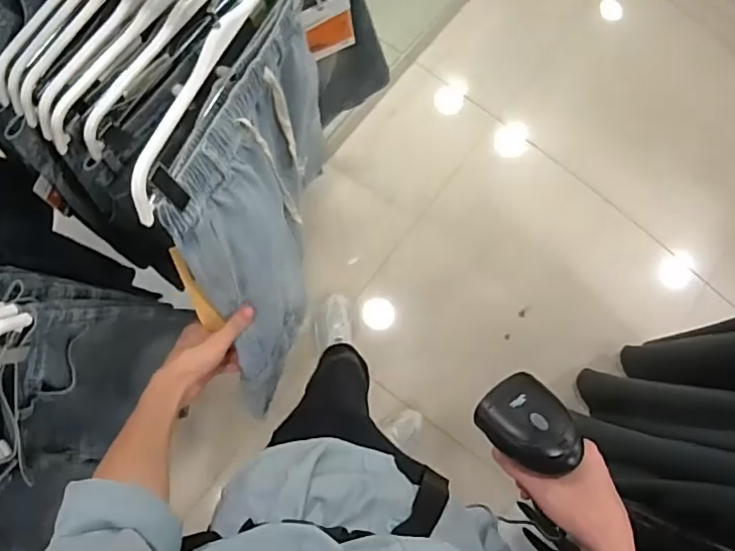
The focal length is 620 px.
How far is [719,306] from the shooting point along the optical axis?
1513 mm

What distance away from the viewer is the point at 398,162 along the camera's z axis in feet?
5.566

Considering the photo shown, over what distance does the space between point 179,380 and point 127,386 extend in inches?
11.33

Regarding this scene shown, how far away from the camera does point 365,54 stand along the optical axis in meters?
0.951

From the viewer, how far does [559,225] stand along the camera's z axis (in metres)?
1.644

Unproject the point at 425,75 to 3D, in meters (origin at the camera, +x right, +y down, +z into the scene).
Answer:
(0.167, -0.576, 1.728)

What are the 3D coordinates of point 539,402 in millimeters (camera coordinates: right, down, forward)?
(137, 102, 478)

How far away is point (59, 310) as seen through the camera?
0.613m

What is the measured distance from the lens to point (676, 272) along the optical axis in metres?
1.544

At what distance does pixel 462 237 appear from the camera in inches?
68.14

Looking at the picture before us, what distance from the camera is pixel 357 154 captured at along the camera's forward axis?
5.571 ft

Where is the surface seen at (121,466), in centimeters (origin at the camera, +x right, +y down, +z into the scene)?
(-21.0, 16.4, 48.4)

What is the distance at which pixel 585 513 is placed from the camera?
1.424 feet
